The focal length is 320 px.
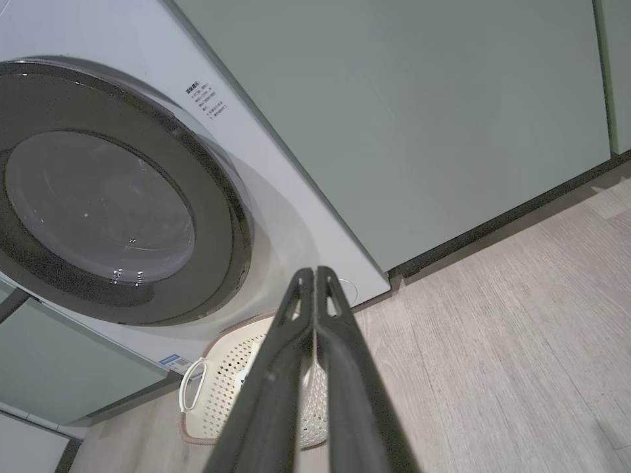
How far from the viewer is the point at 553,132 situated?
46.4 centimetres

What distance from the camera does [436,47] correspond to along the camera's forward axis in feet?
1.275

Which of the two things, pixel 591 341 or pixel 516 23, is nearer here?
pixel 516 23

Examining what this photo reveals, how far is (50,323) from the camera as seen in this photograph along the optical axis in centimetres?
68.7

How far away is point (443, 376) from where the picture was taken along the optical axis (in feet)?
1.671

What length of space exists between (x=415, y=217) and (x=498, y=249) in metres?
0.201

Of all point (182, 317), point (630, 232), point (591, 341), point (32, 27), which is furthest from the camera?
point (182, 317)

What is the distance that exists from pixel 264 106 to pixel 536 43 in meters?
0.354

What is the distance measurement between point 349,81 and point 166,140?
0.246 m

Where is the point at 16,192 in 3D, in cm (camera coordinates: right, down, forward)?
(-48.5, -7.1, 50.3)

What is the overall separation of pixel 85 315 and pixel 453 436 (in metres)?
0.679

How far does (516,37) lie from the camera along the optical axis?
38.6 centimetres

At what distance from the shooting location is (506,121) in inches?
17.76

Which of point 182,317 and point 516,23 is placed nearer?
point 516,23

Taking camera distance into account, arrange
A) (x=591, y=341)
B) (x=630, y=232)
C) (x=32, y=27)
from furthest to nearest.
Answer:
(x=630, y=232)
(x=591, y=341)
(x=32, y=27)

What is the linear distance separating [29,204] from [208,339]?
0.425 metres

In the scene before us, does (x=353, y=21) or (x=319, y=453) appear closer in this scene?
(x=353, y=21)

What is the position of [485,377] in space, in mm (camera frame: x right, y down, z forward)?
(251, 209, 472)

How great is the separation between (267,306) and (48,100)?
48.0cm

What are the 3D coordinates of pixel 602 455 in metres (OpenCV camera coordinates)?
(0.325, 0.249, 0.345)

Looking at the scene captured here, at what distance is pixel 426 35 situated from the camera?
0.380m

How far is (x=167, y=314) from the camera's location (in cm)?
62.7

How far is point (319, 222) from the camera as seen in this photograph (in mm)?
540
